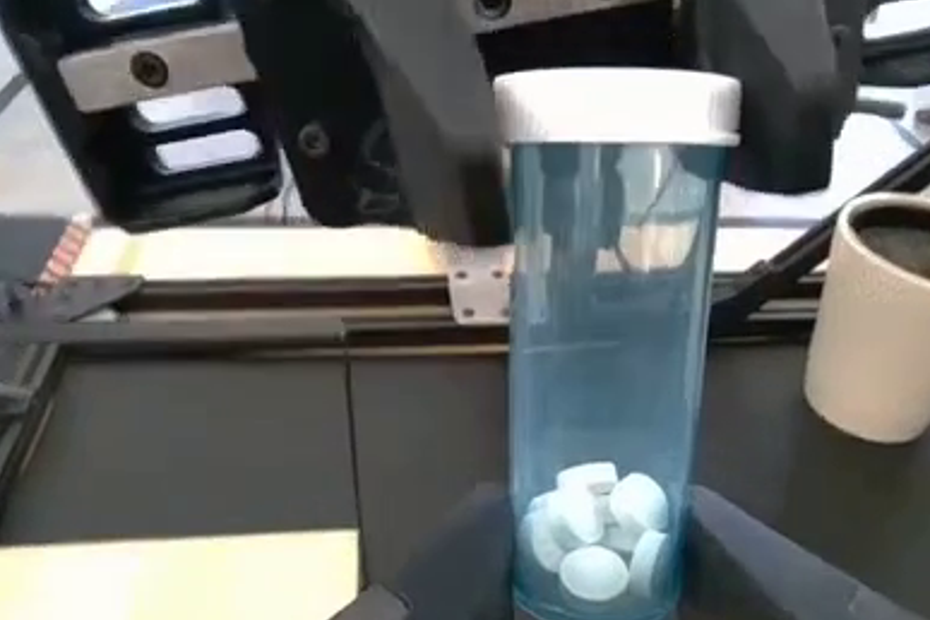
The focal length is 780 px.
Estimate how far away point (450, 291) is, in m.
0.627
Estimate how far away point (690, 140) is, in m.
0.083
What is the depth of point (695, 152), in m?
0.084
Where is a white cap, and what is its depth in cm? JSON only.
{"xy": [565, 104], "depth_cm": 8.0}
